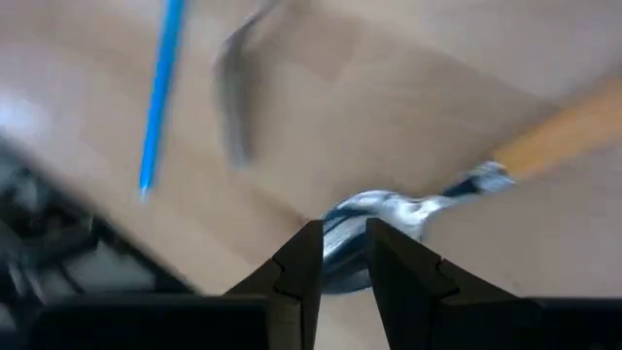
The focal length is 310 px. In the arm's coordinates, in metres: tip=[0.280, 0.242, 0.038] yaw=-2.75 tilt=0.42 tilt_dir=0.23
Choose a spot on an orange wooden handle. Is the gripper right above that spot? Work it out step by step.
Orange wooden handle: at (584, 127)
Going straight down, the gripper lands at: (368, 197)
Gap right in the image ≈ 0.073 m
Gap up in the image ≈ 0.034 m
Image right, in the arm's axes = (cos(yaw), sin(yaw)) = (cos(-2.75), sin(-2.75)) = (-0.924, -0.382)
Image up, in the arm's axes = (-sin(yaw), cos(yaw)) = (0.382, -0.924)
Move = gap right × image right + gap up × image up = 0.073 × (-0.924, -0.382) + 0.034 × (0.382, -0.924) = (-0.054, -0.059) m
Target = tip + move = (0.280, 0.242) + (-0.054, -0.059) = (0.226, 0.183) m
Distance to move = √((-0.054)² + (-0.059)²) = 0.080 m
Lined up (within 0.02 m)? 0.080 ≥ 0.02, so no
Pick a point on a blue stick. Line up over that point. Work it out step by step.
Blue stick: at (173, 15)
Going straight down, the gripper lands at: (368, 197)
Gap right in the image ≈ -0.109 m
Gap up in the image ≈ 0.083 m
Image right, in the arm's axes = (cos(yaw), sin(yaw)) = (cos(-2.75), sin(-2.75)) = (-0.924, -0.382)
Image up, in the arm's axes = (-sin(yaw), cos(yaw)) = (0.382, -0.924)
Move = gap right × image right + gap up × image up = -0.109 × (-0.924, -0.382) + 0.083 × (0.382, -0.924) = (0.132, -0.035) m
Target = tip + move = (0.280, 0.242) + (0.132, -0.035) = (0.412, 0.207) m
Distance to move = √(0.132² + (-0.035)²) = 0.137 m
Lined up already (within 0.02 m)? 0.137 ≥ 0.02, so no
